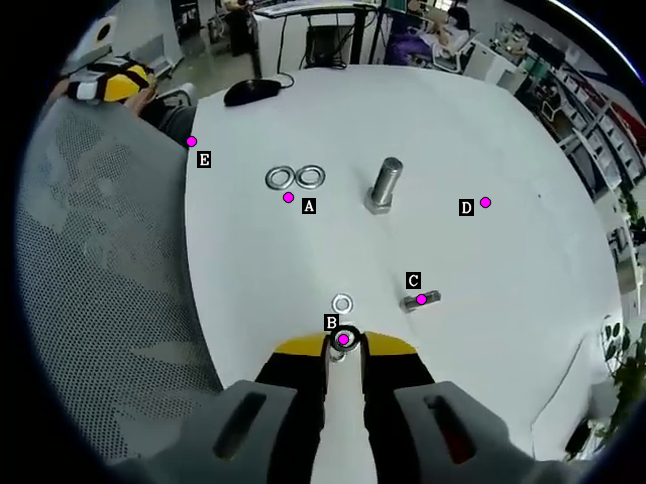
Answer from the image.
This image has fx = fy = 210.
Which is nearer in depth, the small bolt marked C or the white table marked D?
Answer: The small bolt, I think.
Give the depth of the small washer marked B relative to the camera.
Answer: It's 12.7 centimeters away.
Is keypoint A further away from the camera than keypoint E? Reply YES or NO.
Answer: NO
